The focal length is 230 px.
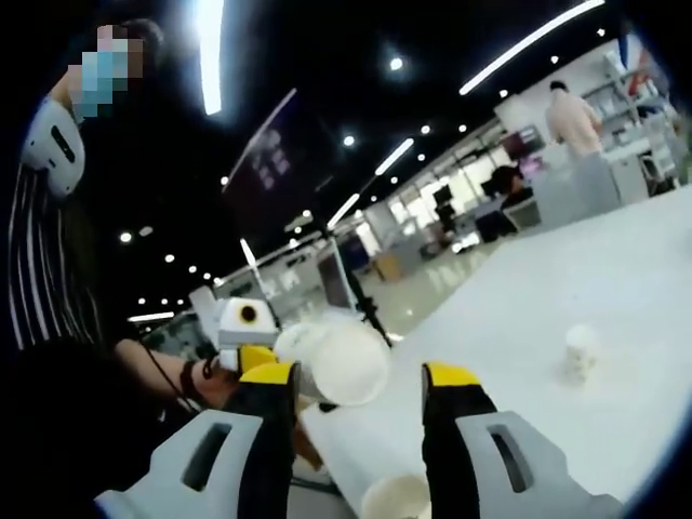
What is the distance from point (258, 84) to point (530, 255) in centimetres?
274.0

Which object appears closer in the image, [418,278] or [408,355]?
[408,355]

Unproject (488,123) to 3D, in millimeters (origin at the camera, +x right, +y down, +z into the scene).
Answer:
(3117, -3337, 4077)

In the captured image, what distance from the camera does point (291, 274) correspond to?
5.812 meters

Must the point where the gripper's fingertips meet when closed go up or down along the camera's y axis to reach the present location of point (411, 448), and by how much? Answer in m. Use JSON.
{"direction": "down", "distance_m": 0.251}

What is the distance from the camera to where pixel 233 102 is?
176.1 centimetres

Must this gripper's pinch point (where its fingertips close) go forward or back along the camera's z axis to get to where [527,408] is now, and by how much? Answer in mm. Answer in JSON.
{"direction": "forward", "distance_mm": 95}

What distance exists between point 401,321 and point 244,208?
2.780 metres

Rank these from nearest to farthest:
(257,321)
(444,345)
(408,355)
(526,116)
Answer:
(257,321)
(444,345)
(408,355)
(526,116)

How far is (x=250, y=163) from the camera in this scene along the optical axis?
71.0cm

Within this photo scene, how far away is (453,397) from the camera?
2.82 inches

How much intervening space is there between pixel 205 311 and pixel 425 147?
23.679ft

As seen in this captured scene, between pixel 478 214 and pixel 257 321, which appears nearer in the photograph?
pixel 257 321

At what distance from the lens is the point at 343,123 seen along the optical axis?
10.081 ft

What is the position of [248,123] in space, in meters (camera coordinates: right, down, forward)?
(-1.331, -1.700, 2.182)

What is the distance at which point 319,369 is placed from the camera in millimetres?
122

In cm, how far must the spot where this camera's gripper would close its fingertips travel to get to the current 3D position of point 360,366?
1.4

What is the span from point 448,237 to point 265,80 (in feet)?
16.136

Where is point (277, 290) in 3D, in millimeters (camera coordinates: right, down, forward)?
(-2114, 709, 5776)

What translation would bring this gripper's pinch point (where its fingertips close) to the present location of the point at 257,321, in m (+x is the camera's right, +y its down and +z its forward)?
(-0.146, 0.023, 0.155)

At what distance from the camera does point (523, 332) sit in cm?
39.4

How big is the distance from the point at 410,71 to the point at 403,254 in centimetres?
405.3

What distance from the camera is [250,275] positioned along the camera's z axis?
18.631 feet

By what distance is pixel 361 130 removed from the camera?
3.359m

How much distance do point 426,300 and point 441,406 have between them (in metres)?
3.562

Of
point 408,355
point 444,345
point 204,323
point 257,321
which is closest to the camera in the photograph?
point 257,321
